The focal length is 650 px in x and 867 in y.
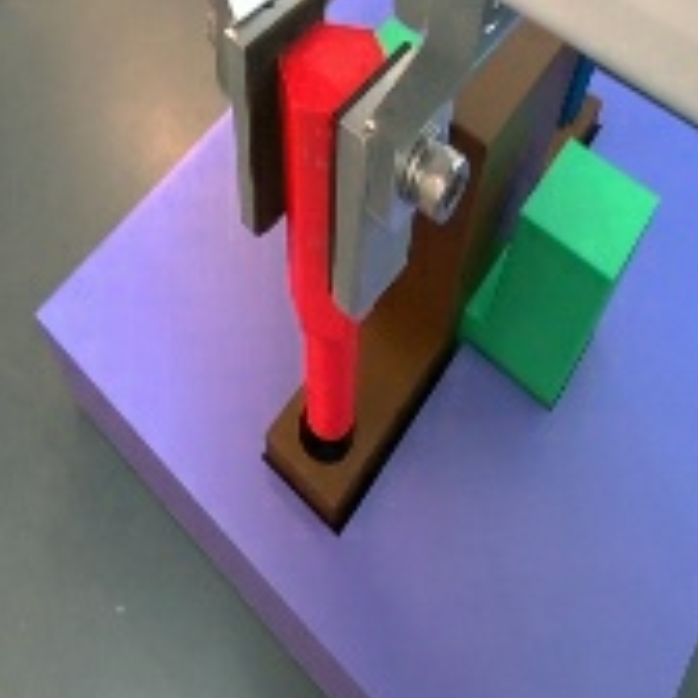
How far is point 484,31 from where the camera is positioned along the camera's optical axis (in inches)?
4.10

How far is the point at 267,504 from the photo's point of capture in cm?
21.2

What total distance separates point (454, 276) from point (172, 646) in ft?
0.487

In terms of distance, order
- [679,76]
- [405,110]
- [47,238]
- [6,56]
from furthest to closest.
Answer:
[6,56] → [47,238] → [405,110] → [679,76]

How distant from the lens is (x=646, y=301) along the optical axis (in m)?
0.253

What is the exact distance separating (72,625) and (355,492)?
123mm

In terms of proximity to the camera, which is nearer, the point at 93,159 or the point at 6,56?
the point at 93,159

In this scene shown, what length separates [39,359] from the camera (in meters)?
0.290

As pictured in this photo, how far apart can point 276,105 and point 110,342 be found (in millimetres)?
124

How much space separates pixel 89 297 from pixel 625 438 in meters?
0.198

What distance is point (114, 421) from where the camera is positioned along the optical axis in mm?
240

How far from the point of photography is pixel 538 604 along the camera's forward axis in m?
0.204

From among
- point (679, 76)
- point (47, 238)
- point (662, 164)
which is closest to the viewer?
point (679, 76)

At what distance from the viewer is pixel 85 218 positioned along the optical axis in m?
0.325

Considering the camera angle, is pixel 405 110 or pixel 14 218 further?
pixel 14 218

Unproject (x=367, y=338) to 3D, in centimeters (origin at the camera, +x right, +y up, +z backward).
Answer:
(0.6, 0.3, -22.9)

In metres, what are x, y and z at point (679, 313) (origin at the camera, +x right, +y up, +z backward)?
(0.121, 0.010, -0.252)

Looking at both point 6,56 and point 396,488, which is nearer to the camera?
point 396,488

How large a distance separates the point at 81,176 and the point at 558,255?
25.3 centimetres

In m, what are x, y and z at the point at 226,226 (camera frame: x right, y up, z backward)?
(-0.050, 0.037, -0.259)

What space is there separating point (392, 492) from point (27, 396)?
17.5 centimetres

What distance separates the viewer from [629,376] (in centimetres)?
24.0

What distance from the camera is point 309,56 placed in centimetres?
13.3
